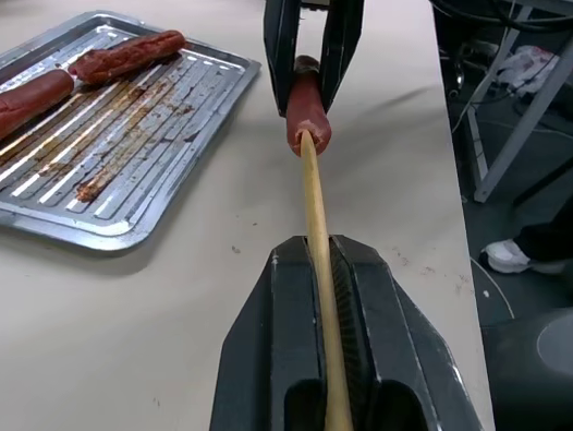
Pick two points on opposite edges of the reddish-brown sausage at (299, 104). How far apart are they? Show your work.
True size ≈ 1.5 cm
Edge pixels: (287, 106), (321, 103)
Apparent size = sqrt((321 - 287)^2 + (106 - 103)^2) = 34 px
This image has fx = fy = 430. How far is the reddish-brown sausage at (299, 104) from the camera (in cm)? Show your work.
Distance = focal length * true size / apparent size = 430 * 1.5 / 34 = 19.0 cm
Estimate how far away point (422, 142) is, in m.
0.287
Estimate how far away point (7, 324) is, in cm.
14.1
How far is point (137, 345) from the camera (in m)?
0.143
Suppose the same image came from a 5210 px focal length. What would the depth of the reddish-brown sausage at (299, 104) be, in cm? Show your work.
Distance = focal length * true size / apparent size = 5210 * 1.5 / 34 = 229.9 cm
